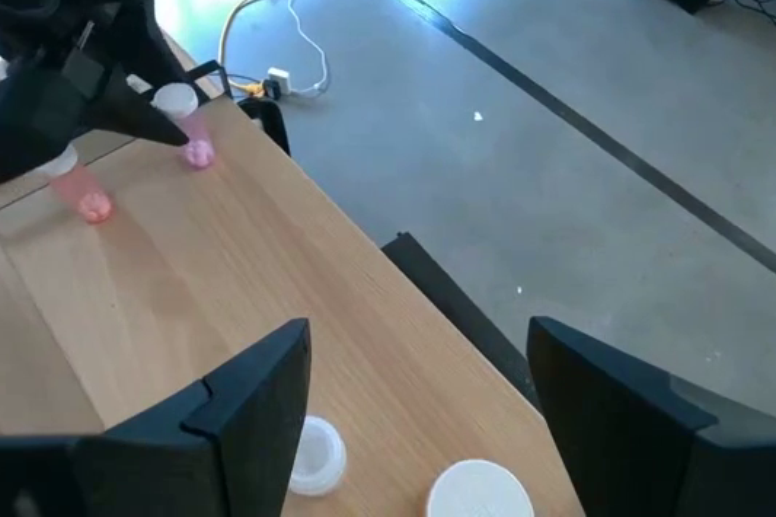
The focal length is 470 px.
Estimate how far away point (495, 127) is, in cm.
177.7
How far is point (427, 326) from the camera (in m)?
0.30
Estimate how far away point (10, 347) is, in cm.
43.0
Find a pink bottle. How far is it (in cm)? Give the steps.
Pixel: (176, 99)
Endpoints: (166, 84), (210, 163)
Span in the image = sqrt((210 - 166)^2 + (163 - 84)^2) = 90 px
True span ≈ 6.3 cm
Depth = focal length * true span / span in the image = 470 * 6.3 / 90 = 32.9 cm
